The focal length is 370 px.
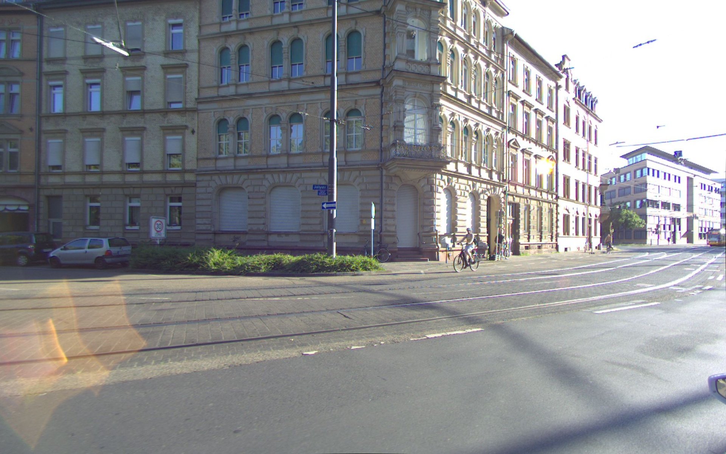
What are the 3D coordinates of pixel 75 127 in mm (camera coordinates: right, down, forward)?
(-18519, -6263, 23740)

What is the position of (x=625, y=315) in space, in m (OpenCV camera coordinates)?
(4.97, 1.58, 7.13)

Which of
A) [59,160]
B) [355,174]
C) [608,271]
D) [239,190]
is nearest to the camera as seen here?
[608,271]

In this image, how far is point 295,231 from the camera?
2092cm

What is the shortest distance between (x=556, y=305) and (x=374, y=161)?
13468 mm

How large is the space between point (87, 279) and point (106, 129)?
594 inches

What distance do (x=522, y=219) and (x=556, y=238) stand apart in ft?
22.6

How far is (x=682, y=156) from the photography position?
64.2 ft

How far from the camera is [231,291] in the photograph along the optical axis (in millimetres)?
9918

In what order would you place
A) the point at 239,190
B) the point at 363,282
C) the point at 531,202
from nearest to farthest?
the point at 363,282 → the point at 239,190 → the point at 531,202

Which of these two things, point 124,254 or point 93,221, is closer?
point 124,254

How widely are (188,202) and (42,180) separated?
1022cm

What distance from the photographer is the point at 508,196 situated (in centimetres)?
2770

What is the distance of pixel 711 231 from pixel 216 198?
9557cm

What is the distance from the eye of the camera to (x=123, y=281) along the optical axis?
1186 cm

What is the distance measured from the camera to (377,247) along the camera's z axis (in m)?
19.4

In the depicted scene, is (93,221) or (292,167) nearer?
(292,167)

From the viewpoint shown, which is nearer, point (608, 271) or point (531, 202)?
point (608, 271)

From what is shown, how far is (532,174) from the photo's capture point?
1232 inches

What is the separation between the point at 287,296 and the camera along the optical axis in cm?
942

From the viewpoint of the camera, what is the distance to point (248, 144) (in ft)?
71.6

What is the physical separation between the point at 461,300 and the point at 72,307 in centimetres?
834

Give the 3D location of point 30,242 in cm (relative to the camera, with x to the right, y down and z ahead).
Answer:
(-1602, 59, 1778)
